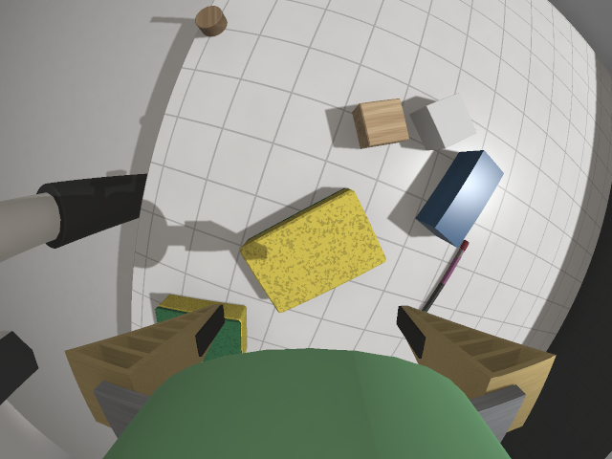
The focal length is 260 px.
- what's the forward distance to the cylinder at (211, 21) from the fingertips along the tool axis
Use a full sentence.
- Along where the gripper points, the separation between its tips and the cylinder at (211, 21) is 3.7 in.
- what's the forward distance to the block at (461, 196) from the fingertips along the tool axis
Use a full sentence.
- Along where the gripper points, the separation between its tips and the block at (461, 196) is 3.7 in.
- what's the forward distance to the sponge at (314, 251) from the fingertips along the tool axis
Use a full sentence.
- Along where the gripper points, the separation between its tips and the sponge at (314, 251) is 4.3 in.
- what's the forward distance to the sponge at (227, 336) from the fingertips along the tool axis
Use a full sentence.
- Along where the gripper points, the separation between its tips and the sponge at (227, 336) is 4.4 in.
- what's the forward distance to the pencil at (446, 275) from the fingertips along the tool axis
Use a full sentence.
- Along where the gripper points, the separation between its tips and the pencil at (446, 275) is 5.6 in.
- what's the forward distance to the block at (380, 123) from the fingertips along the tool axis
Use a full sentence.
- Along where the gripper points, the separation between its tips and the block at (380, 123) is 3.7 in.
